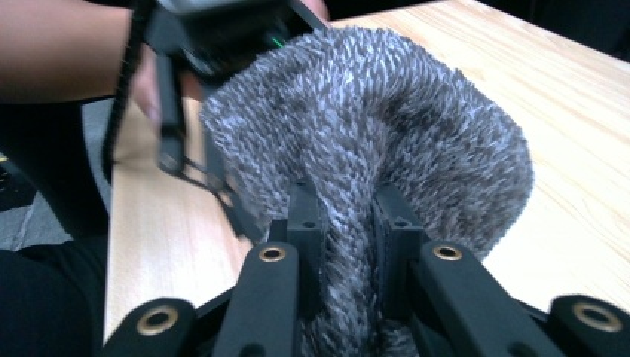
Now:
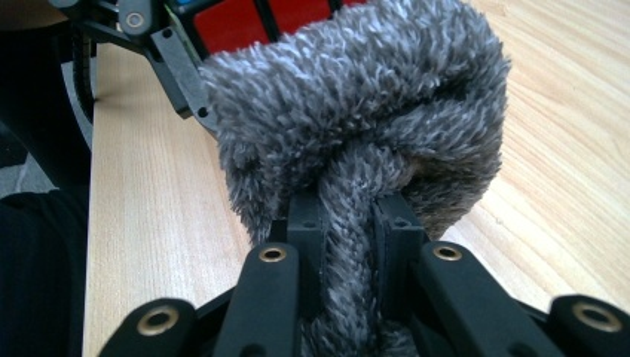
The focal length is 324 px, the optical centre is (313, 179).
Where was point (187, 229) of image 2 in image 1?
[198, 285]
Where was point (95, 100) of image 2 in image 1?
[116, 162]
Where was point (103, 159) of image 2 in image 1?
[122, 218]
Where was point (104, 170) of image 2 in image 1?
[123, 228]
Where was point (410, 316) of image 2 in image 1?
on the gripper
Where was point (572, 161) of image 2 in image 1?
[546, 218]
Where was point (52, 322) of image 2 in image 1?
out of view
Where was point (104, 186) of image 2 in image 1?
[123, 244]
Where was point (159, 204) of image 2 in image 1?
[172, 261]
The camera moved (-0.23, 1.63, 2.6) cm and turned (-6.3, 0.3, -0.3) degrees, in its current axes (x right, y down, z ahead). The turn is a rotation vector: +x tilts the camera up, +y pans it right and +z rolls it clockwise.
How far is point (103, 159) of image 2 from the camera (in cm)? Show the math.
In image 1: (122, 218)
Lens distortion: small
Without the rotation = (122, 218) rotated by (6.3, -0.3, 0.3) degrees = (121, 181)
Disparity in y = 181 - 159 = 22 px
Pixels from centre = 181 - 179 = 2 px
Depth = (focal length × move down - pixels from centre × move ahead) / disparity = (324 × 1.63 - 2 × 2.6) / 22 = (528.12 - 5.2) / 22 = 522.92 / 22 = 23.8 cm
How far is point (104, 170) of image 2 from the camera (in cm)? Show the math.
In image 1: (123, 228)
Lens distortion: small
Without the rotation = (123, 228) rotated by (6.3, -0.3, 0.3) degrees = (123, 191)
Disparity in y = 191 - 170 = 21 px
Pixels from centre = 191 - 179 = 12 px
Depth = (focal length × move down - pixels from centre × move ahead) / disparity = (324 × 1.63 - 12 × 2.6) / 21 = (528.12 - 31.2) / 21 = 496.92 / 21 = 23.7 cm
